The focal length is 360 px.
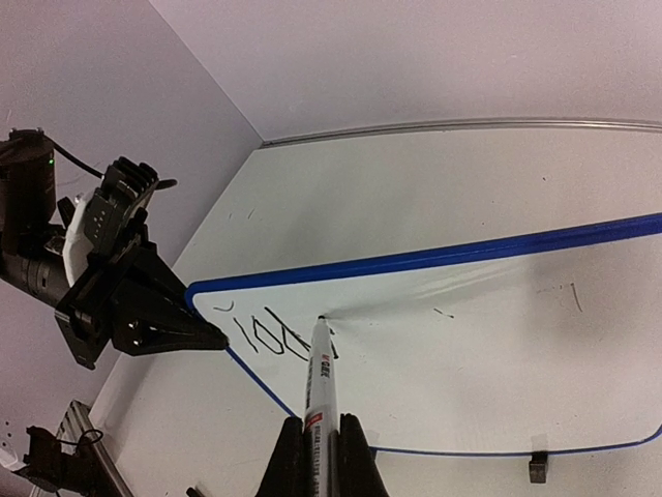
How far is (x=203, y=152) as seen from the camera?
29.78 inches

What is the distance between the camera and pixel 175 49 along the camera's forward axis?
0.66 meters

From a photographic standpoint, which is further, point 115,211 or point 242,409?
point 242,409

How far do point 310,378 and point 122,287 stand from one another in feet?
0.50

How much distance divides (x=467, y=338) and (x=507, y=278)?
0.04 meters

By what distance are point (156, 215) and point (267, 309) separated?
0.60 meters

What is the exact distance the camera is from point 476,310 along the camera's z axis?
0.468 feet

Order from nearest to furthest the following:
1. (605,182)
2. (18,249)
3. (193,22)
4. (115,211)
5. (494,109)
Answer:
(115,211) → (18,249) → (605,182) → (494,109) → (193,22)

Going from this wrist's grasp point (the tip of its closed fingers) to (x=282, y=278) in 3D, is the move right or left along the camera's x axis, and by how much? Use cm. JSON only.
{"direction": "left", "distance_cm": 2.1}

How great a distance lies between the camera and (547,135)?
40.9 cm

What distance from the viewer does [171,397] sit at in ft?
1.57

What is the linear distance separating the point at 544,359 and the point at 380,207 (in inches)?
14.39

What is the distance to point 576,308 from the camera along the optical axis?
12.3cm

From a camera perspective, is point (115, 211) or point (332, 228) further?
point (332, 228)

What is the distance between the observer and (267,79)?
669 millimetres

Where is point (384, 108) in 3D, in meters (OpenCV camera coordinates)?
(0.112, -0.256, 0.601)

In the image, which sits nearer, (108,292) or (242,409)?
(108,292)

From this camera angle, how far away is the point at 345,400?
0.23 m

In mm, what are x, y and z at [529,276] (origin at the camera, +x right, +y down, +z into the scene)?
(80, 10, 122)

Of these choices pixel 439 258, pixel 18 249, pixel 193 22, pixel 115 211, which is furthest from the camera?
pixel 193 22

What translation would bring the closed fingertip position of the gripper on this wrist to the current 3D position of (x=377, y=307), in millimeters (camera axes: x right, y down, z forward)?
(23, -25, 67)

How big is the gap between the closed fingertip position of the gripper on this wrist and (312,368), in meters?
0.03

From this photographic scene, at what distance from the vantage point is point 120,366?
60.3cm

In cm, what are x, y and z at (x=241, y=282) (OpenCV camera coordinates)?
(-4.3, 1.7, 18.6)

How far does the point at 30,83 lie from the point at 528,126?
0.84 meters

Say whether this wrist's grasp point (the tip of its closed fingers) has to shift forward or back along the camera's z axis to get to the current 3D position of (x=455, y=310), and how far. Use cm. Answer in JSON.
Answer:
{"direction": "forward", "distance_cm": 5.3}
